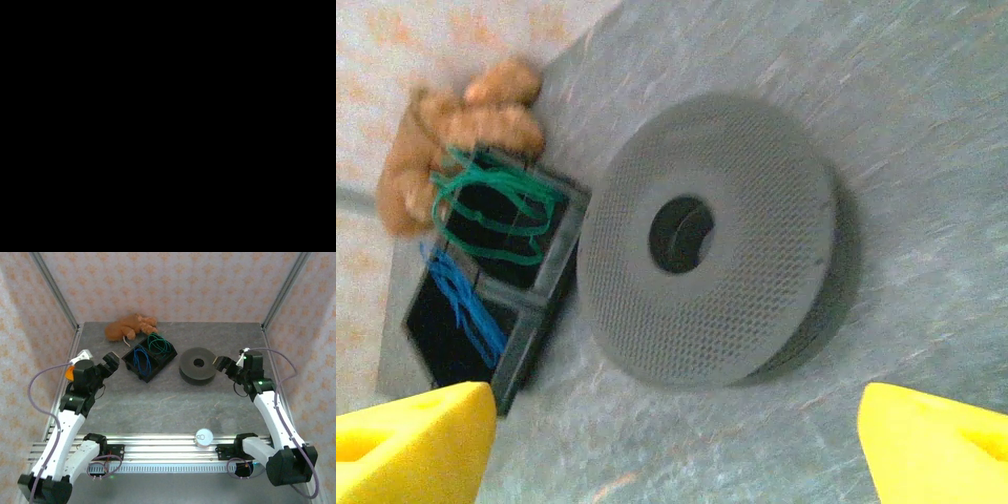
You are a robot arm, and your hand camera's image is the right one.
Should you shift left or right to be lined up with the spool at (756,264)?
Right for the spool at (756,264).

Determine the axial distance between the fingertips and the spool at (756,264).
137 mm from the fingertips.

